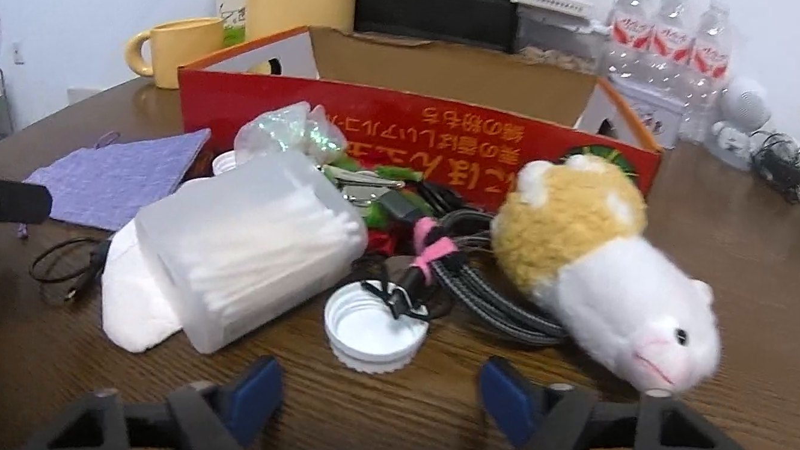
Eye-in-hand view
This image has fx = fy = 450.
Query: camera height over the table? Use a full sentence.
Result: The lens's height over the table is 14.1 centimeters.
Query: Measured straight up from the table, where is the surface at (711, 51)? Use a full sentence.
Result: Measured up from the table, the surface at (711, 51) is at 14.2 centimeters.
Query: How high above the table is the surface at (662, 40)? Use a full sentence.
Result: Measured up from the table, the surface at (662, 40) is at 13.0 centimeters.
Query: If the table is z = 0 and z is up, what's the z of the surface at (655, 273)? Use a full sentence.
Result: Measured up from the table, the surface at (655, 273) is at 5.7 centimeters.
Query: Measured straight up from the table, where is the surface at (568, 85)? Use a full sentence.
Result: The surface at (568, 85) is 5.5 centimeters above the table.
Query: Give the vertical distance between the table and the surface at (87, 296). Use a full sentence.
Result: Measured up from the table, the surface at (87, 296) is at 0.0 centimeters.
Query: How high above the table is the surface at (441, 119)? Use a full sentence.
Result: Relative to the table, the height of the surface at (441, 119) is 6.0 centimeters.
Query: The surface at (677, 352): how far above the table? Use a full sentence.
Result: Measured up from the table, the surface at (677, 352) is at 4.7 centimeters.
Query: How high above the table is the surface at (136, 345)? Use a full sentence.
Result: Relative to the table, the height of the surface at (136, 345) is 0.0 centimeters.
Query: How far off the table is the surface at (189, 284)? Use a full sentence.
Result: The surface at (189, 284) is 3.6 centimeters above the table.
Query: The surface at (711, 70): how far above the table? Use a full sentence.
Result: The surface at (711, 70) is 11.6 centimeters above the table.
